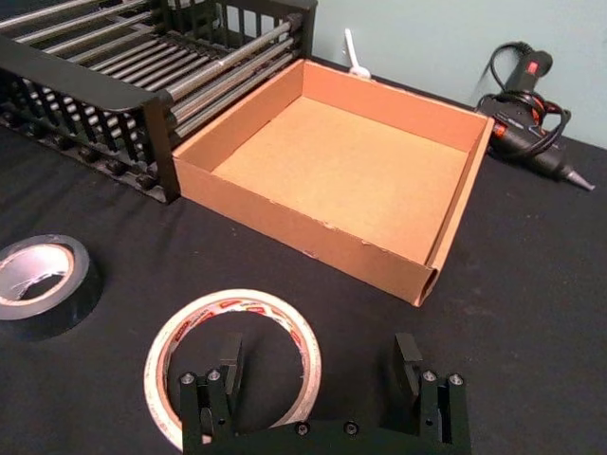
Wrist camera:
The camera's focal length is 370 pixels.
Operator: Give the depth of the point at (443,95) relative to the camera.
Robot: 0.441 metres
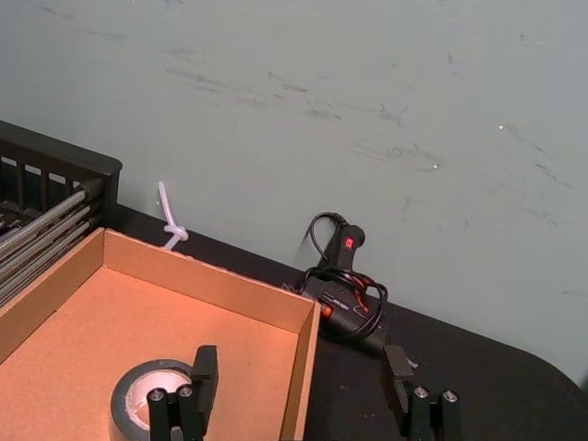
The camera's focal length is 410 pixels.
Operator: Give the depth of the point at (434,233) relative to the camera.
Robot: 0.407 metres
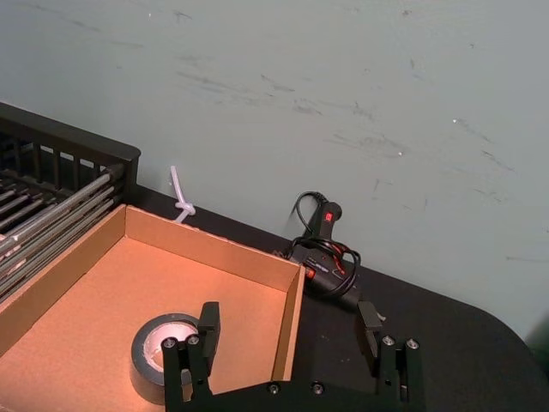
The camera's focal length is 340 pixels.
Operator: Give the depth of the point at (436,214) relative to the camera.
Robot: 0.398 metres
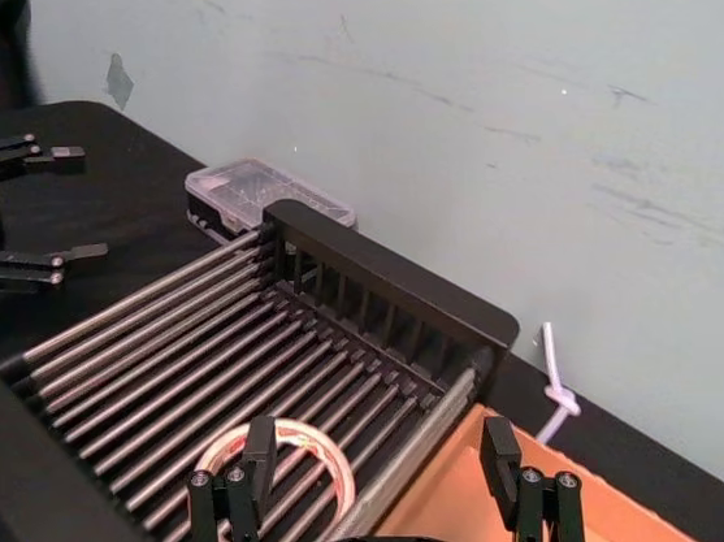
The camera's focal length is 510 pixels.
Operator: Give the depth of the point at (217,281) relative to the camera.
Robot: 0.392 metres
